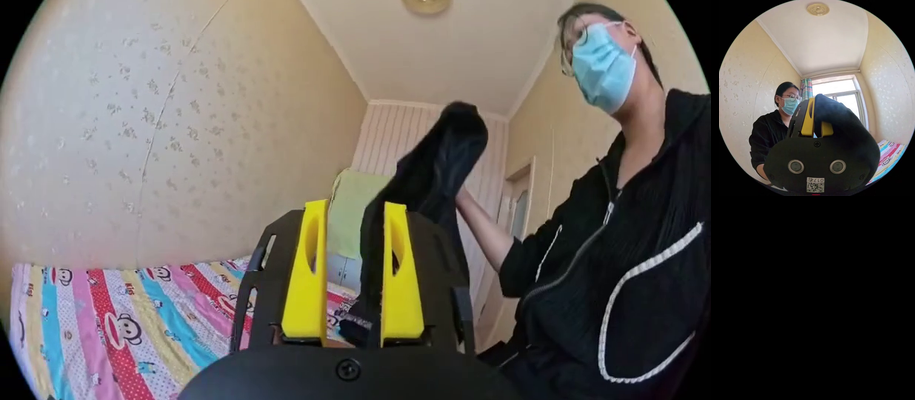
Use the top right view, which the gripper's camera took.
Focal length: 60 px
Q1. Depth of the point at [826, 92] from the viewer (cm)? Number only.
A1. 188.7

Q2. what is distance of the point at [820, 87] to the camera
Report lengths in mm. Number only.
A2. 2003

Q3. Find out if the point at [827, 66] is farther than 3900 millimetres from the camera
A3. nope

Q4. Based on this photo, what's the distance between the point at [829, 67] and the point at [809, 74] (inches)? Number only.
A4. 29.0

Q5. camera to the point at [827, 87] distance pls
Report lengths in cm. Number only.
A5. 194.7

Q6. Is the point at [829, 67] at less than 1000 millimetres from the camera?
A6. nope

